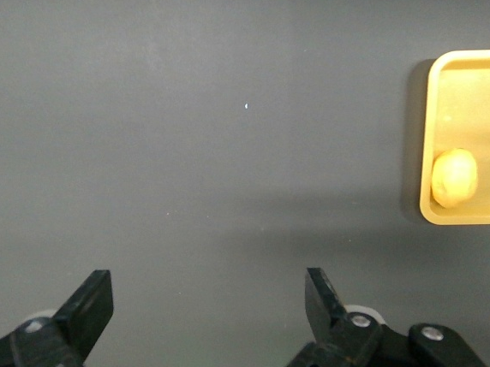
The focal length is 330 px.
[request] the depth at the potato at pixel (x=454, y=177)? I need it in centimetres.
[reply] Its depth is about 47.9 centimetres.
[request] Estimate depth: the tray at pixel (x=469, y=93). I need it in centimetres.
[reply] I'd estimate 50.7 centimetres.
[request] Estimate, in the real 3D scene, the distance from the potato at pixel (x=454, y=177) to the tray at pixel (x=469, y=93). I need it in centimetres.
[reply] They're about 13.8 centimetres apart.
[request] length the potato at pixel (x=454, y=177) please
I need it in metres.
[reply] Around 0.086 metres long.
